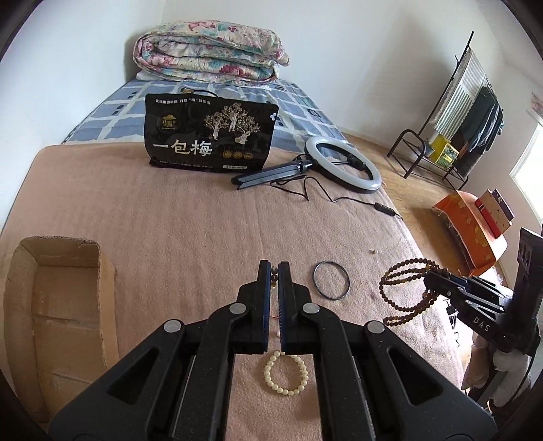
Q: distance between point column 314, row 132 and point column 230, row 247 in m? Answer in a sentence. The distance from point column 314, row 132 to point column 230, row 247 is 0.592 metres.
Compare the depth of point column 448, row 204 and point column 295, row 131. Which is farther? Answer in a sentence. For point column 448, row 204 versus point column 295, row 131, the deeper object is point column 448, row 204.
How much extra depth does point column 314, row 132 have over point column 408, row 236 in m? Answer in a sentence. With point column 408, row 236 set to zero depth, point column 314, row 132 sits at 0.259 metres.
